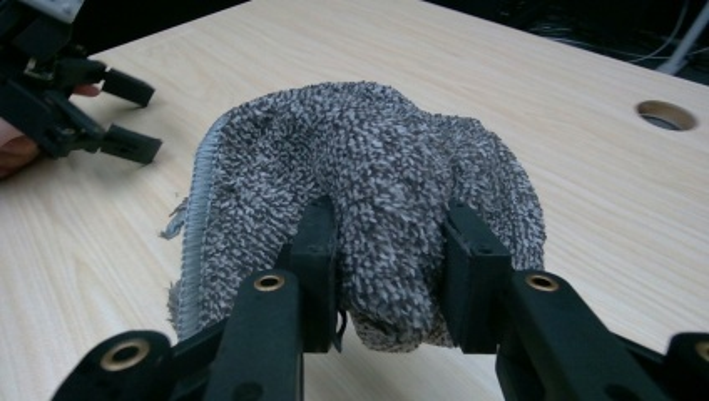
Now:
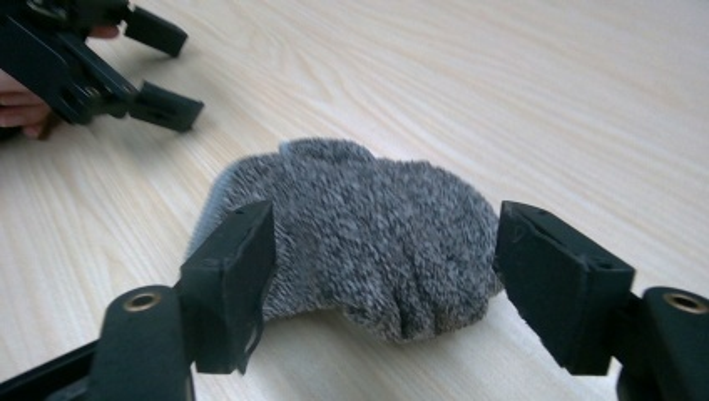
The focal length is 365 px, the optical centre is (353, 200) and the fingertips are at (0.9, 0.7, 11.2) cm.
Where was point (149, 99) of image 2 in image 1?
[115, 137]
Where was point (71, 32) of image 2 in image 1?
[56, 89]
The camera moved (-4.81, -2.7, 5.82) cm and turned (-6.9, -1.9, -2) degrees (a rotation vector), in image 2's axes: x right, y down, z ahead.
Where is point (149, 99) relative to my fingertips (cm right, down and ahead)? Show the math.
Match in image 1: (115, 137)
Lens distortion: small
Without the rotation = (115, 137) rotated by (6.9, 1.9, 2) degrees = (128, 84)
Shift in x = 128 − 149 = -21 px
Pixels from centre = 128 − 353 = -225 px
Depth = (focal length × move right − pixels from centre × move ahead) ÷ shift = (365 × (-4.81) − (-225) × 5.82) ÷ (-21) = (-1755.65 − (-1309.5)) ÷ (-21) = -446.15 ÷ (-21) = 21.2 cm
Right of the camera ≈ -12.0 cm
Down from the camera ≈ -5.9 cm
From the fingertips = (right, down, depth) − fingertips = (-12.0, -5.9, 21.2) − (0.9, 0.7, 11.2) = (-12.9, -6.6, 10.0) cm
Between the fingers? no
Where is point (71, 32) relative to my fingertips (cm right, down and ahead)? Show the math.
Match in image 1: (56, 89)
Lens distortion: small
Without the rotation = (56, 89) rotated by (6.9, 1.9, 2) degrees = (67, 32)
Shift in x = 67 − 71 = -4 px, too small to triangulate
Depth by eye ≈ 20.9 cm
Right of the camera ≈ -16.4 cm
Down from the camera ≈ -9.7 cm
From the fingertips = (right, down, depth) − fingertips = (-16.4, -9.7, 20.9) − (0.9, 0.7, 11.2) = (-17.3, -10.4, 9.7) cm
Between the fingers? no
